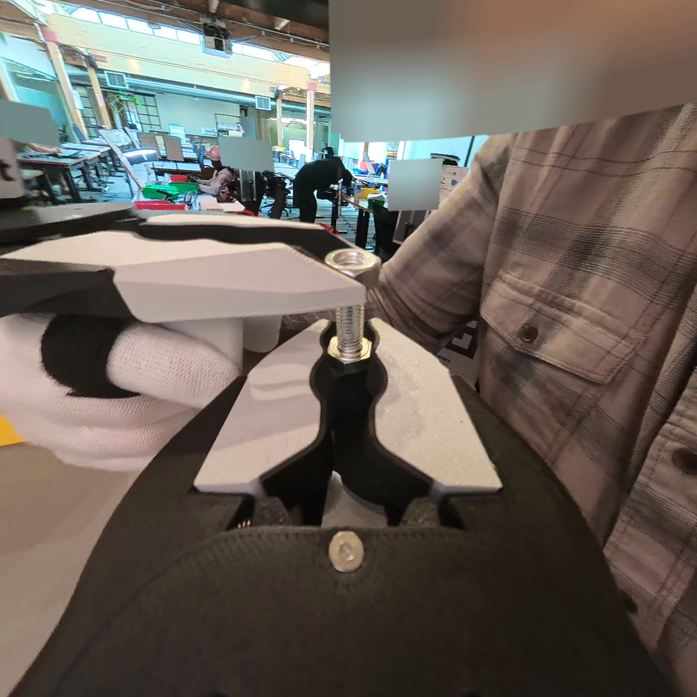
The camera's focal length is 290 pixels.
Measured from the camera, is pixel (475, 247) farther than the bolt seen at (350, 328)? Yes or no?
Yes.
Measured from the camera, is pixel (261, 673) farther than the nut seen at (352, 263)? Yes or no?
No.
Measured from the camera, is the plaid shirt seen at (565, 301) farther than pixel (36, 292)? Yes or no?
Yes.
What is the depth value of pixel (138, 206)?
I'd estimate 2.12m.
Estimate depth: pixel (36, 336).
Approximately 0.09m.
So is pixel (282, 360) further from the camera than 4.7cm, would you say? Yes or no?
Yes.
